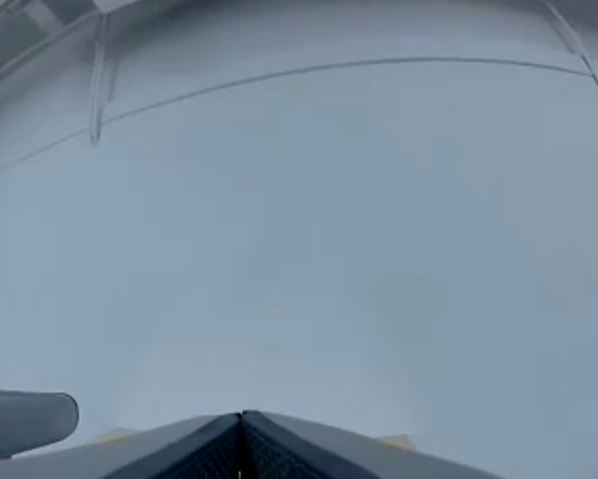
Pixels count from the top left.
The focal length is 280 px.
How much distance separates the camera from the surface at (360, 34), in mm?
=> Its depth is about 1165 mm.
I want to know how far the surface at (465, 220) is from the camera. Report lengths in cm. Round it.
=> It's about 89 cm away.
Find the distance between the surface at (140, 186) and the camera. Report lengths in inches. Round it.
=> It's about 40 in away.
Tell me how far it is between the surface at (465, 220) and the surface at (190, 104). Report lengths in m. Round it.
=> Estimated: 1.13 m.
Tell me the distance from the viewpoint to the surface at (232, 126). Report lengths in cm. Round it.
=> Its depth is about 106 cm.
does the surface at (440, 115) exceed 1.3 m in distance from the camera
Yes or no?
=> No.
